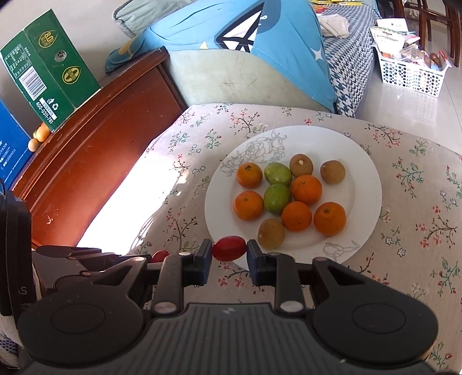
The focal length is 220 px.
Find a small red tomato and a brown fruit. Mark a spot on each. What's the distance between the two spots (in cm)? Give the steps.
Small red tomato: pixel (228, 249), depth ≈ 13.5 cm
Brown fruit: pixel (332, 170), depth ≈ 20.6 cm
Difference across the image ≈ 12.5 cm
Depth difference = 20.6 − 13.5 = 7.1 cm
Total distance = √(difference across the image² + depth difference²) = √(12.5² + 7.1²) = 14.4 cm
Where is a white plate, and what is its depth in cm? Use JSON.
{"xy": [358, 193], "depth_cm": 19.8}
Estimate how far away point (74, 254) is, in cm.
18.4
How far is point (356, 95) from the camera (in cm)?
50.2
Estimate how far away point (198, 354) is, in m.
0.04
